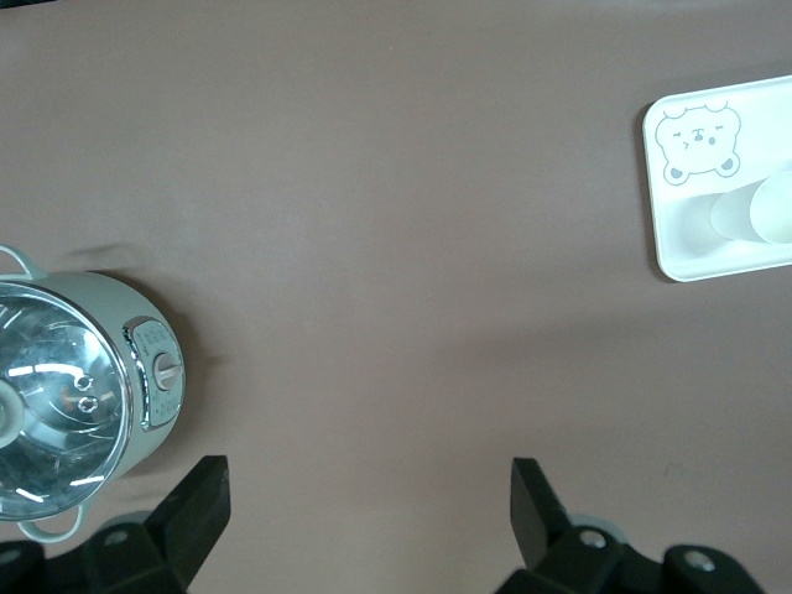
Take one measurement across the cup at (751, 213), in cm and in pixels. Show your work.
Physical size ≈ 6.0 cm
Edges: (751, 183), (751, 240)
Size in pixels = 240 - 183 = 57 px
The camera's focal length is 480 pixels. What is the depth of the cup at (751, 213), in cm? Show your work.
Distance = focal length × physical size / size in pixels = 480 × 6.0 / 57 = 50.5 cm
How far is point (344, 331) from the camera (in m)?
0.595
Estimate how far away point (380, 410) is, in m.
0.605
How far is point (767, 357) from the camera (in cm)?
60.0
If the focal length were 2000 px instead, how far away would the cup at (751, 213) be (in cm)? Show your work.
Distance = focal length × physical size / size in pixels = 2000 × 6.0 / 57 = 210.5 cm
